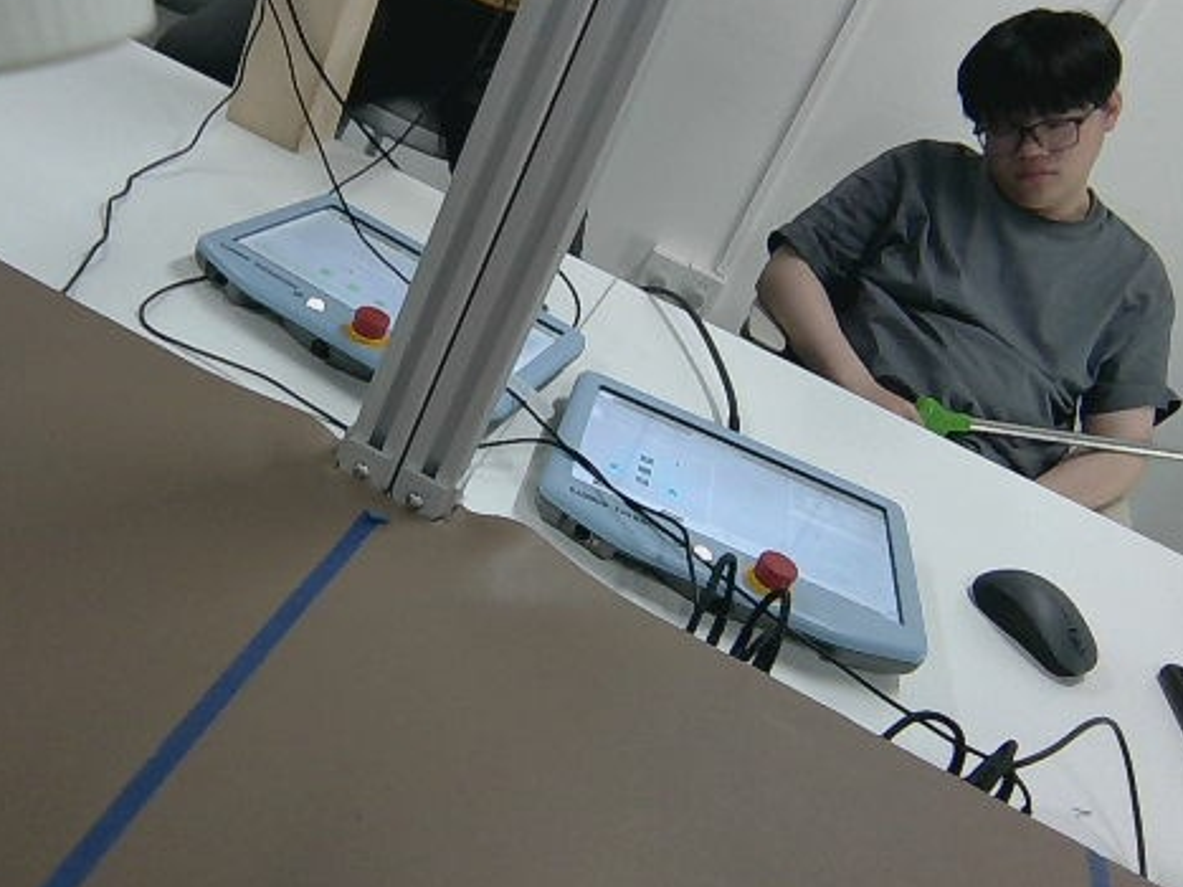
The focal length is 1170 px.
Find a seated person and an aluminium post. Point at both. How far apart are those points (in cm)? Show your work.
Seated person: pixel (1004, 295), depth ≈ 163.7 cm
Aluminium post: pixel (523, 165), depth ≈ 53.9 cm
Offset across the image ≈ 71.8 cm
Depth offset = 163.7 - 53.9 = 109.8 cm
Straight-line distance = sqrt(offset across the image^2 + depth offset^2) = sqrt(71.8^2 + 109.8^2) = 131.2 cm
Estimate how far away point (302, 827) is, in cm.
43.8
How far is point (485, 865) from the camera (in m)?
0.45
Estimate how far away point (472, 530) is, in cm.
62.8
